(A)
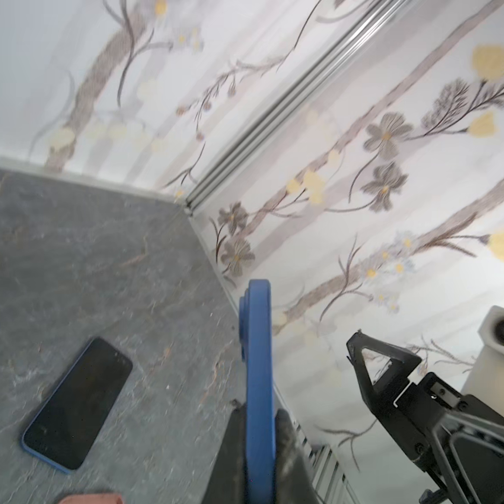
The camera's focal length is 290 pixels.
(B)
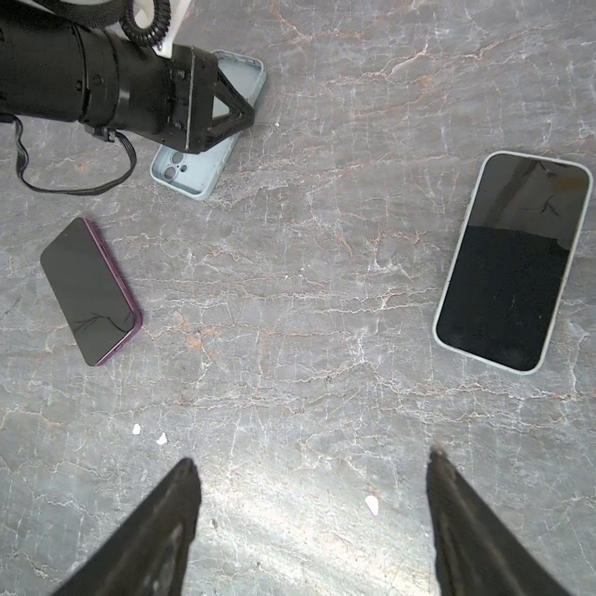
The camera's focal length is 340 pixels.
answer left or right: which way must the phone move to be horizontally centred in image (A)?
Right.
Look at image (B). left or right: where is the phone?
Right.
